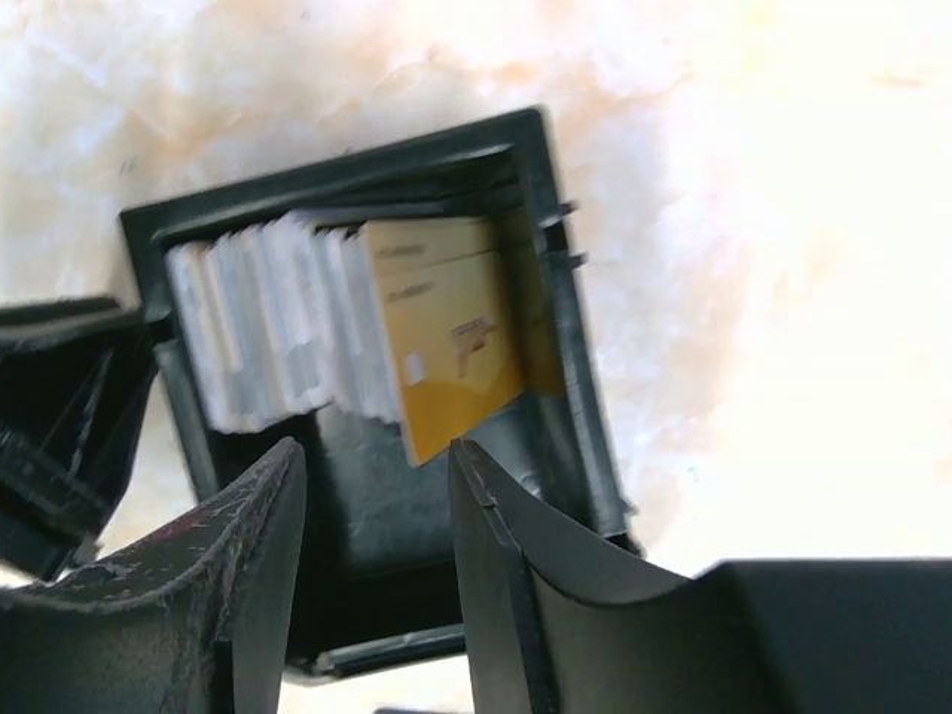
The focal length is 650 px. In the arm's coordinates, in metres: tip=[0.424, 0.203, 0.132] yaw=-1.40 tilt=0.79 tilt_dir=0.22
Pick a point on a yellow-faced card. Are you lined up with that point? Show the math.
Yellow-faced card: at (449, 350)
Going straight down, the gripper lands at: (387, 424)
Error right in the image ≈ 0.018 m
Error up in the image ≈ 0.019 m
Image right, in the arm's axes = (cos(yaw), sin(yaw)) = (cos(-1.40), sin(-1.40)) = (0.170, -0.985)
Image up, in the arm's axes = (-sin(yaw), cos(yaw)) = (0.985, 0.170)
Move = error right × image right + error up × image up = 0.018 × (0.170, -0.985) + 0.019 × (0.985, 0.170) = (0.022, -0.014) m
Goal = tip + move = (0.424, 0.203) + (0.022, -0.014) = (0.446, 0.189) m
Distance to move = √(0.022² + (-0.014)²) = 0.026 m
Lined up (within 0.02 m)? 0.026 ≥ 0.02, so no
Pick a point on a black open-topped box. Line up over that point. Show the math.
Black open-topped box: at (360, 171)
Going straight down, the gripper lands at: (387, 424)
Error right in the image ≈ -0.008 m
Error up in the image ≈ 0.068 m
Image right, in the arm's axes = (cos(yaw), sin(yaw)) = (cos(-1.40), sin(-1.40)) = (0.170, -0.985)
Image up, in the arm's axes = (-sin(yaw), cos(yaw)) = (0.985, 0.170)
Move = error right × image right + error up × image up = -0.008 × (0.170, -0.985) + 0.068 × (0.985, 0.170) = (0.066, 0.019) m
Goal = tip + move = (0.424, 0.203) + (0.066, 0.019) = (0.490, 0.222) m
Distance to move = √(0.066² + 0.019²) = 0.069 m
Already lined up (within 0.02 m)? 0.069 ≥ 0.02, so no
